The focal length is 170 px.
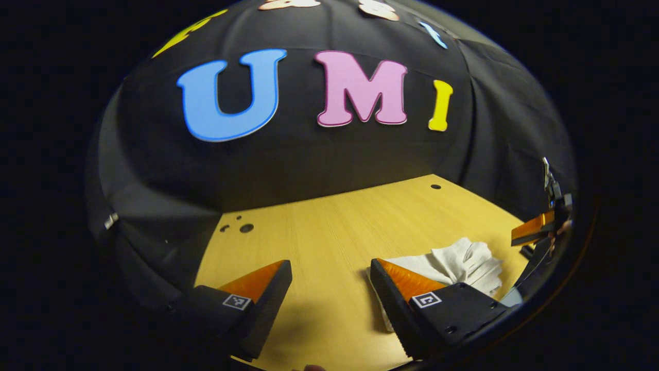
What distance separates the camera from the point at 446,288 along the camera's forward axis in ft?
0.21

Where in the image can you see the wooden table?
[329,226]

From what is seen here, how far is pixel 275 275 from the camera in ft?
0.34

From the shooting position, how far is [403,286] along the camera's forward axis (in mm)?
83

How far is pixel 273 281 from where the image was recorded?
0.313 feet

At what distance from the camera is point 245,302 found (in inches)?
2.32

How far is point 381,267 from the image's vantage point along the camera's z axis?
0.12m

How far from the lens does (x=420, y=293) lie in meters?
0.07

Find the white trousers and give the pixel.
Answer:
(458, 265)
